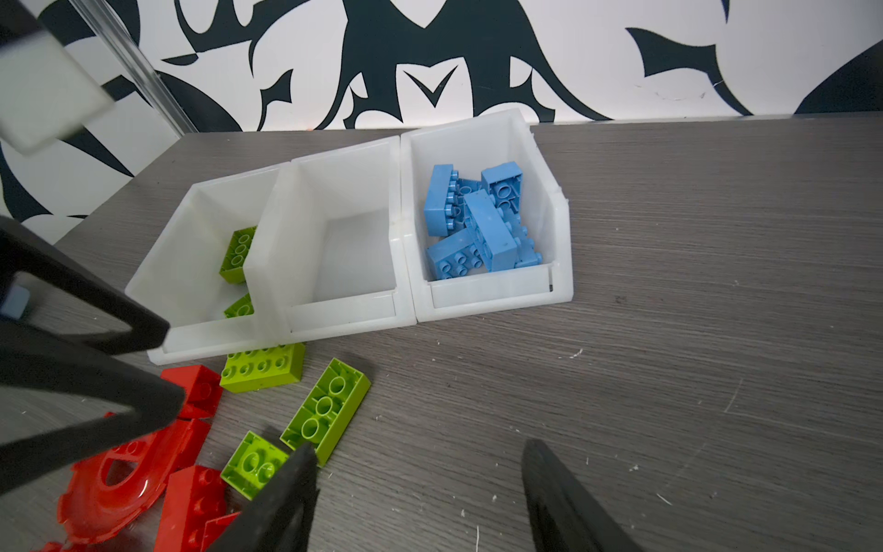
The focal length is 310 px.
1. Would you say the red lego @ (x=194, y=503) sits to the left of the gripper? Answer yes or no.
yes
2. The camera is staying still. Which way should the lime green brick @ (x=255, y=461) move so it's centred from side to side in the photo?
right
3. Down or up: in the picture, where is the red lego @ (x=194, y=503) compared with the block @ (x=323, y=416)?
down
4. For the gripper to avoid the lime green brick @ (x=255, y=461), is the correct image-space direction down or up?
up
